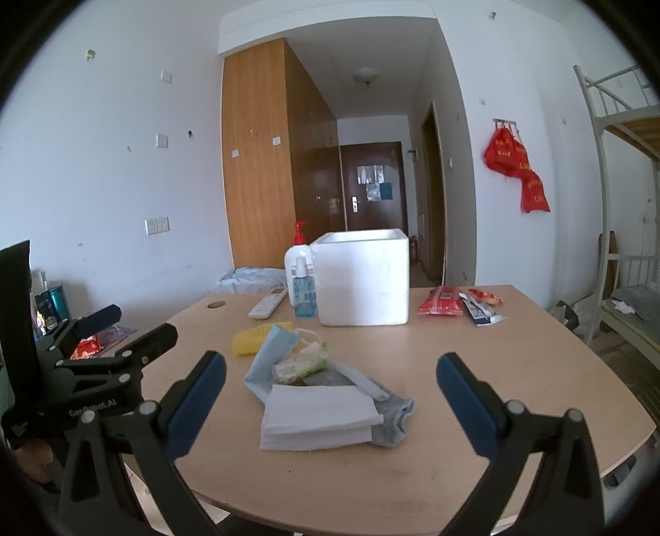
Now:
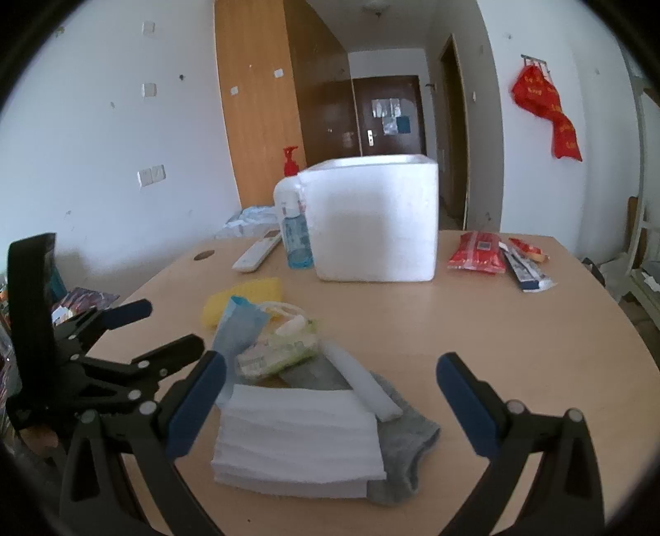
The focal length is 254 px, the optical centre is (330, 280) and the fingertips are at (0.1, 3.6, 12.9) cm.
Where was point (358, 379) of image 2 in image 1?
[358, 379]
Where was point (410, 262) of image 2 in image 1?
[389, 311]
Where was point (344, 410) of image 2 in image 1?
[351, 395]
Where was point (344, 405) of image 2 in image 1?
[351, 393]
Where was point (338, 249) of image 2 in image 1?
[337, 302]
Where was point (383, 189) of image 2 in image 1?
[370, 259]
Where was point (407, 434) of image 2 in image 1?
[393, 406]
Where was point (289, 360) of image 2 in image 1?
[311, 368]
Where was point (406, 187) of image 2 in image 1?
[386, 257]
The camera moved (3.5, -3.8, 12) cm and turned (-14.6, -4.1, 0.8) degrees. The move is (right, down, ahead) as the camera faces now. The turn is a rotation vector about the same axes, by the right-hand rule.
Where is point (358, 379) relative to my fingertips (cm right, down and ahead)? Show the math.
In image 1: (358, 379)
Lens distortion: small
Without the rotation = (358, 379) rotated by (14.6, 4.1, -0.8) degrees = (375, 310)
Shift in y = 310 − 379 = -69 px
Pixels from centre = 310 − 280 = 30 px
Depth = (focal length × move down − pixels from centre × move ahead) ÷ shift = (254 × (-3.8) − 30 × 12) ÷ (-69) = (-965.2 − 360) ÷ (-69) = -1325.2 ÷ (-69) = 19.2 cm
Right of the camera ≈ 2.2 cm
Down from the camera ≈ 7.8 cm
From the fingertips = (right, down, depth) − fingertips = (2.2, 7.8, 19.2) − (0.1, 3.6, 12.9) = (2.1, 4.2, 6.3) cm
Would closing now pinch that exact spot? no
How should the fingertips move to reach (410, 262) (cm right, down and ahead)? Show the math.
In image 1: (389, 311)
Lens distortion: small
Without the rotation = (389, 311) rotated by (14.6, 4.1, -0.8) degrees = (409, 245)
Shift in y = 245 − 262 = -17 px
Pixels from centre = 245 − 280 = -35 px
Depth = (focal length × move down − pixels from centre × move ahead) ÷ shift = (254 × (-3.8) − (-35) × 12) ÷ (-17) = (-965.2 − (-420)) ÷ (-17) = -545.2 ÷ (-17) = 32.1 cm
Right of the camera ≈ 10.5 cm
Down from the camera ≈ -2.4 cm
From the fingertips = (right, down, depth) − fingertips = (10.5, -2.4, 32.1) − (0.1, 3.6, 12.9) = (10.4, -6.0, 19.2) cm
Would closing now pinch that exact spot? no
